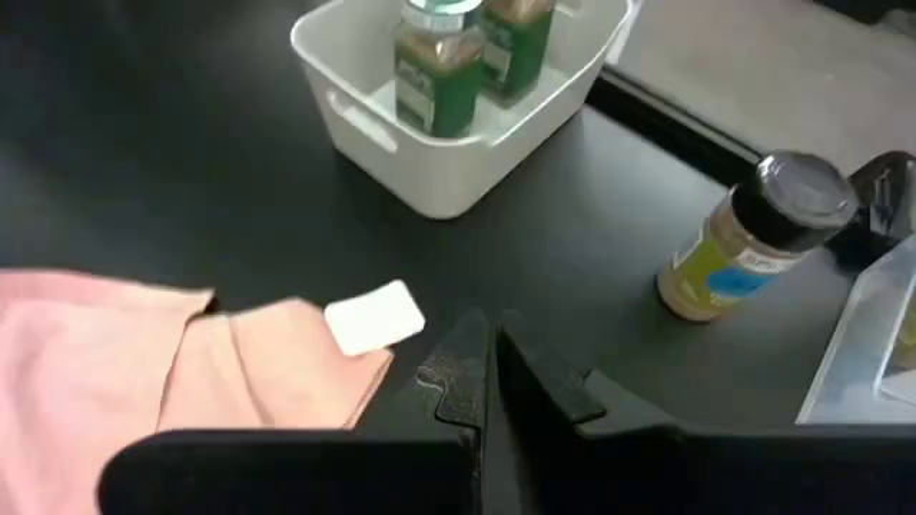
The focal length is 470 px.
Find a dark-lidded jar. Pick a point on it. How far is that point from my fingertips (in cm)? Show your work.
Where the fingertips would meet: at (500, 331), depth ≈ 10.9 cm
Dark-lidded jar: at (752, 236), depth ≈ 21.1 cm
Ahead = object depth − fingertip depth = 21.1 − 10.9 = 10.2 cm
Right of the fingertips ≈ 12.5 cm
Down from the fingertips ≈ -2.6 cm
Distance = √(ahead² + right² + down²) = √(10.2² + 12.5² + (-2.6)²) = 16.3 cm
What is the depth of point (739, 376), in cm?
26.4
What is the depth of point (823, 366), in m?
0.268
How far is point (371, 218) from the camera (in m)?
0.306
